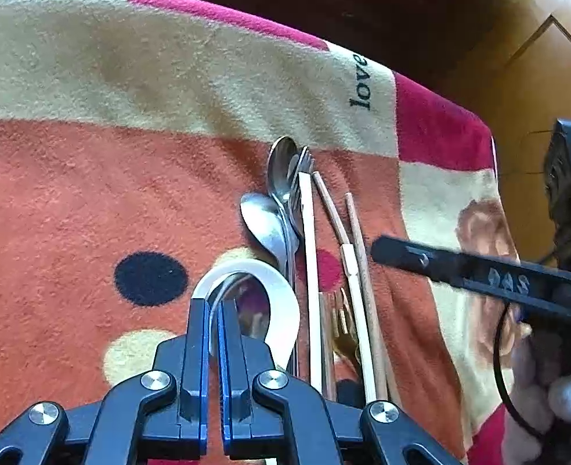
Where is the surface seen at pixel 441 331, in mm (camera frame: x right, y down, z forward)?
(127, 77, 260)

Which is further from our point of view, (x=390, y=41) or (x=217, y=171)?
(x=390, y=41)

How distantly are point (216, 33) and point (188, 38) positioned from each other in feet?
0.07

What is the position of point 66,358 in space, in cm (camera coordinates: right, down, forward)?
(-8.8, 5.4, 12.2)

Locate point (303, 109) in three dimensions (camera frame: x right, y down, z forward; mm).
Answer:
(15, -88, 250)

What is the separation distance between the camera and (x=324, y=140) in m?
0.26

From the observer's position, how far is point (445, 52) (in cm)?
100.6

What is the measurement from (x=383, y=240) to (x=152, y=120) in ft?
0.51

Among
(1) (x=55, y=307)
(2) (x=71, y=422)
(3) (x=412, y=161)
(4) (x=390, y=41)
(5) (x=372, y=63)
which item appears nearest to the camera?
(2) (x=71, y=422)

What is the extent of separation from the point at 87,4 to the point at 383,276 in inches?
10.38

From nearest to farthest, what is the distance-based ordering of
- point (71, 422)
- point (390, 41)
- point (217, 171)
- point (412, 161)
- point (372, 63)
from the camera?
1. point (71, 422)
2. point (217, 171)
3. point (372, 63)
4. point (412, 161)
5. point (390, 41)

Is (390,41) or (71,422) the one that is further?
(390,41)

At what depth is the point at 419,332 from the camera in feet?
0.80

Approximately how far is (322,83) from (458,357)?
243 millimetres

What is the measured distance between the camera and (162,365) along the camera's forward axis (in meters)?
0.08

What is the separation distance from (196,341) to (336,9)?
1023mm

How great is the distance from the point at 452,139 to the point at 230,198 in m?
0.30

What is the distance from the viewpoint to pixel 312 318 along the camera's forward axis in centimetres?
19.1

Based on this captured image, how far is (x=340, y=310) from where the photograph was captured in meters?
0.21

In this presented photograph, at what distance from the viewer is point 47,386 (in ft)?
0.37

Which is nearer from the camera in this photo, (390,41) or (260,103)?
(260,103)

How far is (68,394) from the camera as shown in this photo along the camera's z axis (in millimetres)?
116

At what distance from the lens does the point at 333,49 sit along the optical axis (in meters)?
0.27
